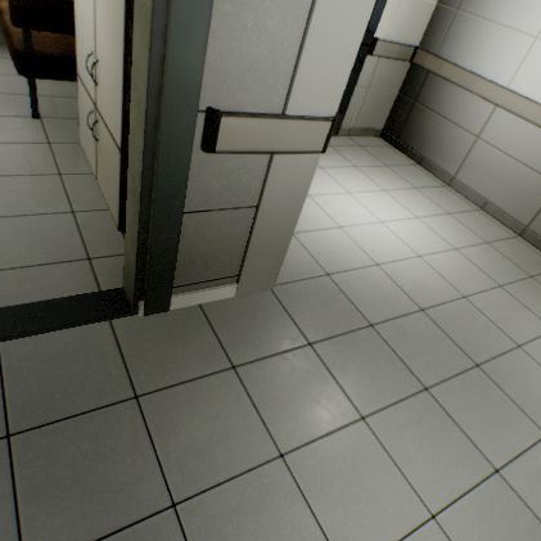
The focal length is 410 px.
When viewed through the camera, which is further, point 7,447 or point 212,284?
point 212,284

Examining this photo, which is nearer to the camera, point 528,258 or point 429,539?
point 429,539

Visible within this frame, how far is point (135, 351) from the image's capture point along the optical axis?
2.06 metres

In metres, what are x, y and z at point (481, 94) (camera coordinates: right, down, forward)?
(2.23, -1.87, 4.37)

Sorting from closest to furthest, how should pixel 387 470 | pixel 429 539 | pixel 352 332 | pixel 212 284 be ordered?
pixel 429 539 < pixel 387 470 < pixel 212 284 < pixel 352 332

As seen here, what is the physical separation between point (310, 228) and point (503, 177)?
2.43m

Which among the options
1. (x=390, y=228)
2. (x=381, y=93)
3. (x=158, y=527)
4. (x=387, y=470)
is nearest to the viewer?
(x=158, y=527)

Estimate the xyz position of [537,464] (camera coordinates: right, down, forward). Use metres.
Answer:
(1.40, 1.01, 2.16)

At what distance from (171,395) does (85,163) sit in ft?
7.23

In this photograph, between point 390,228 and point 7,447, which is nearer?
point 7,447

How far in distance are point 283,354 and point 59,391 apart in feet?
3.65

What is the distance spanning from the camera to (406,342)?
2.62 m

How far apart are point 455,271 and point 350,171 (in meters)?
1.66

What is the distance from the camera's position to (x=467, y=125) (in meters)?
4.60

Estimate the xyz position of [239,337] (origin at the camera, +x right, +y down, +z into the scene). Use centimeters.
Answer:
(-17, 38, 230)

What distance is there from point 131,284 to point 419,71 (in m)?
4.56

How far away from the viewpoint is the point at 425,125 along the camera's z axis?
5033 millimetres

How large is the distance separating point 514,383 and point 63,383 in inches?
101

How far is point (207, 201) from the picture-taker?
6.46 feet

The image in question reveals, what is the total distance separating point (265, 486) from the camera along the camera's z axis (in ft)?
5.66

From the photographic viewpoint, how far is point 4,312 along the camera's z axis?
2.01 meters

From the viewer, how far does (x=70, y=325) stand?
2.06 metres

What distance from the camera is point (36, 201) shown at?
2760 mm
